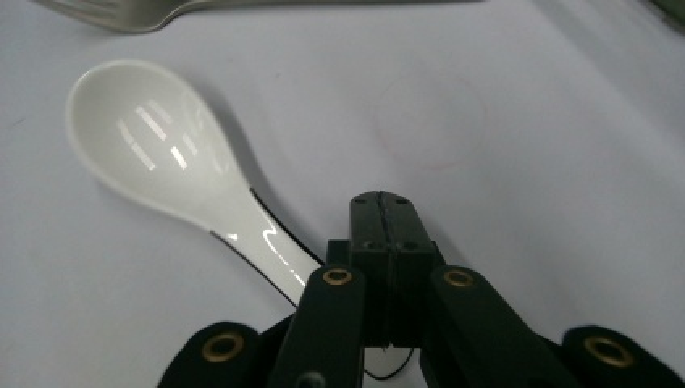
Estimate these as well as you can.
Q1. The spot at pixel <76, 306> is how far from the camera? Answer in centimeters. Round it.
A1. 12

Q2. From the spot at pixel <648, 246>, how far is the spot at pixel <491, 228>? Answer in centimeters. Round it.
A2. 4

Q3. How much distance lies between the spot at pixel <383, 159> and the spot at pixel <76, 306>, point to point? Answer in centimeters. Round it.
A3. 11

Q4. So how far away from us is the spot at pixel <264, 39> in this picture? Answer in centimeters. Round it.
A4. 14

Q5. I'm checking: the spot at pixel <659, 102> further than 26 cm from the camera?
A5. no

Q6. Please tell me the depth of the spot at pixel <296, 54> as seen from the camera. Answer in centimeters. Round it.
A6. 14

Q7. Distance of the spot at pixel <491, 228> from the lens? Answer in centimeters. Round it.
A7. 11

